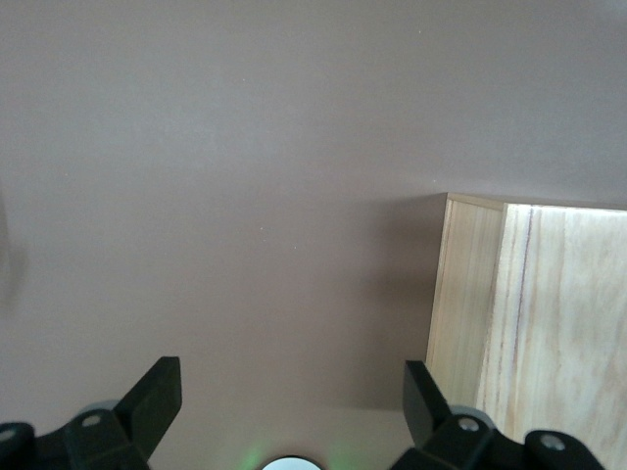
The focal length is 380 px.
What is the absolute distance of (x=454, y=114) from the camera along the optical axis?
61.4cm

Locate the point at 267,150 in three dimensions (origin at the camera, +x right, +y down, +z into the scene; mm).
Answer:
(-80, -147, 627)

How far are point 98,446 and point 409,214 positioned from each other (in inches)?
23.37

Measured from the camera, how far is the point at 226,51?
0.600 meters

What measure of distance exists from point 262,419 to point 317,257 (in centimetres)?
33.1

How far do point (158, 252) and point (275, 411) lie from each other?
0.364 metres

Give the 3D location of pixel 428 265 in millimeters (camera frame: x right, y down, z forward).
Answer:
(194, 46, 657)

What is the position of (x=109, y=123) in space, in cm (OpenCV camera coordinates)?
(-34.2, -19.1, 62.2)

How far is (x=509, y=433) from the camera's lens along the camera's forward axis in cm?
47.9

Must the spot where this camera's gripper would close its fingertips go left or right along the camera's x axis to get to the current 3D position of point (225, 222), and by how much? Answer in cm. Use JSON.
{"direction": "left", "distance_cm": 14.5}

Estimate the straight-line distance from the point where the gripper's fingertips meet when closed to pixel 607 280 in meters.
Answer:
0.449

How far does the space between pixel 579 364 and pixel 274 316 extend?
1.482 feet

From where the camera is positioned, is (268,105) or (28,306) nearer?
(268,105)

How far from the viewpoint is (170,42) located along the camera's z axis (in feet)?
1.966

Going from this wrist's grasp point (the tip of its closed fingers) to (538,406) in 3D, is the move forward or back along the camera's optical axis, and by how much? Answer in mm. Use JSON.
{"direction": "forward", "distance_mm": 308}

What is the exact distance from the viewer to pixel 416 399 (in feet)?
0.429

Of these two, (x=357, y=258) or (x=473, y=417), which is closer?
(x=473, y=417)

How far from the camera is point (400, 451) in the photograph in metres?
0.718

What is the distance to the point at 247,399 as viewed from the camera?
70.4 cm

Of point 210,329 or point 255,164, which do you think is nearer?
point 255,164

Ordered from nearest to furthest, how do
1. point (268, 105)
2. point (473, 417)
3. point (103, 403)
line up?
point (473, 417) → point (268, 105) → point (103, 403)

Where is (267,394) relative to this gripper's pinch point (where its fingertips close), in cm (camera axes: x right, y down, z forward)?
(-8.0, 22.5, 53.8)

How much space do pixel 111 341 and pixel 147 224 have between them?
9.05 inches

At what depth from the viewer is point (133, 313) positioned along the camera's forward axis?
0.678m

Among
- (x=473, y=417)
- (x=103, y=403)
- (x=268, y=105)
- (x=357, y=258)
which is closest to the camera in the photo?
(x=473, y=417)

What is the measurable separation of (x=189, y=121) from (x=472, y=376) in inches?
22.40

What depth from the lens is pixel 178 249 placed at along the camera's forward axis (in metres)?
0.657
